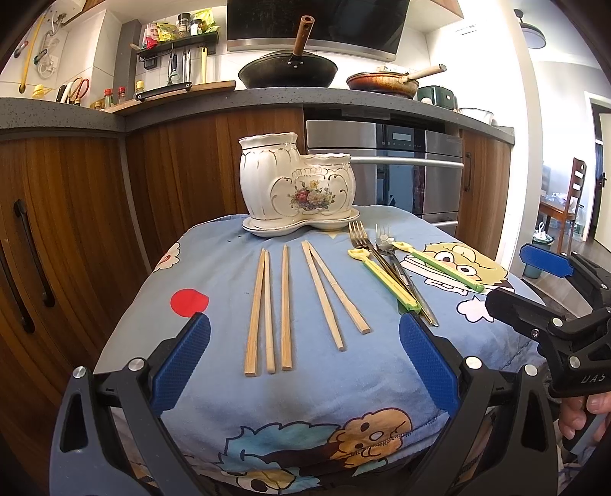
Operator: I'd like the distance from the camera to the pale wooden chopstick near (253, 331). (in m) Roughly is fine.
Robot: 0.17 metres
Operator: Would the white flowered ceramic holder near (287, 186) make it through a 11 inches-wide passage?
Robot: yes
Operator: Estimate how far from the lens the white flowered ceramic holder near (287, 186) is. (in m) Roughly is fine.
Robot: 0.31 metres
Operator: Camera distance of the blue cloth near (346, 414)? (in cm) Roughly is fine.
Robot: 11 centimetres
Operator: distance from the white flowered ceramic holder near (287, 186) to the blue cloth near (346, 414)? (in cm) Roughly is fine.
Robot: 27 centimetres
